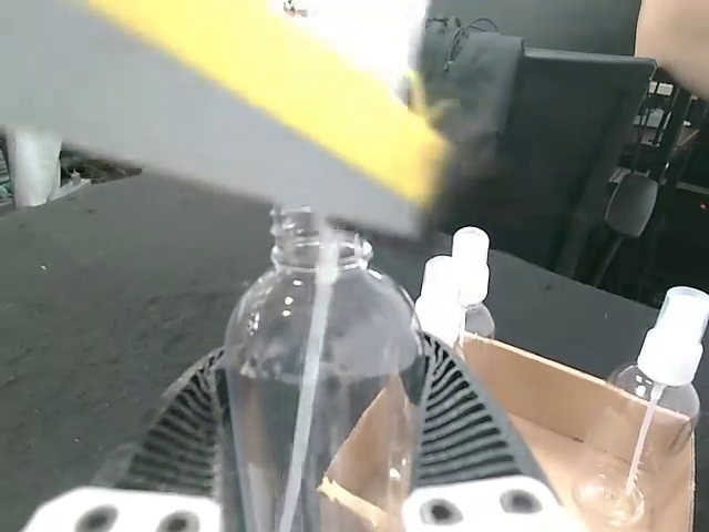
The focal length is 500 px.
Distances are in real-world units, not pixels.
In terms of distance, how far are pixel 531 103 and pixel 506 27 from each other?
110mm

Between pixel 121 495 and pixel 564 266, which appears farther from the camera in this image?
pixel 564 266

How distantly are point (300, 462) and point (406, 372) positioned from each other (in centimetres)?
3.0

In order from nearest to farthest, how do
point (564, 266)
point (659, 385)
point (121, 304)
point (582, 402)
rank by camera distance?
1. point (659, 385)
2. point (582, 402)
3. point (121, 304)
4. point (564, 266)

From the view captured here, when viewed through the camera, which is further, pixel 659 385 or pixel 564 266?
pixel 564 266

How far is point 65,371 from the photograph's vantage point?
0.374 metres

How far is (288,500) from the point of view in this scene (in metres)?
0.115

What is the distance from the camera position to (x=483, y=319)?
0.297m

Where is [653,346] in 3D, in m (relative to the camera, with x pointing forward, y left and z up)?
(0.248, -0.149, -0.042)

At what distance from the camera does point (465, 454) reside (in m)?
0.087

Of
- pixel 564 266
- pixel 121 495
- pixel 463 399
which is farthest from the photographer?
pixel 564 266

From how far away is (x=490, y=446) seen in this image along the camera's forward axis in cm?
8.8

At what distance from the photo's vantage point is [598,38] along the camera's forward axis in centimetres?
67.1

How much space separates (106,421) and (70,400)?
0.037m

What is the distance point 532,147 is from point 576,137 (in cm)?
5.4

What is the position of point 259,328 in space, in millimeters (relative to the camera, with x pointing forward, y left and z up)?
(109, 19, -15)

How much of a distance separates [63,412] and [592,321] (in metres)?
0.403

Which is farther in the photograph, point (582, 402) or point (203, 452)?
point (582, 402)

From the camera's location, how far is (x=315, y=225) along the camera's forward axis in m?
0.105

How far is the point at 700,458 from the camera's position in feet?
1.029

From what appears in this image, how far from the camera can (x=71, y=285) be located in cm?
46.0

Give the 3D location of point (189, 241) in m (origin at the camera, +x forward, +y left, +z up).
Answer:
(0.523, 0.164, 0.020)

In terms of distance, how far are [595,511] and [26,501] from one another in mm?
327
